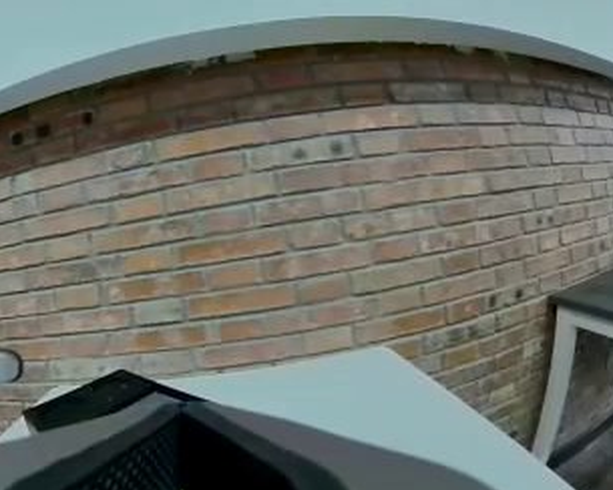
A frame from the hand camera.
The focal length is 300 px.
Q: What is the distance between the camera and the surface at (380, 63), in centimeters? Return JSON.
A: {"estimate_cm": 70.1}
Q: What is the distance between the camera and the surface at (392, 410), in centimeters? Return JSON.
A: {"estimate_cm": 47.1}
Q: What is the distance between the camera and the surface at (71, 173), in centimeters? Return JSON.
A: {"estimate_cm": 51.4}
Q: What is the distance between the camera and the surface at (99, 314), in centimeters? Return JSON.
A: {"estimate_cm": 54.3}
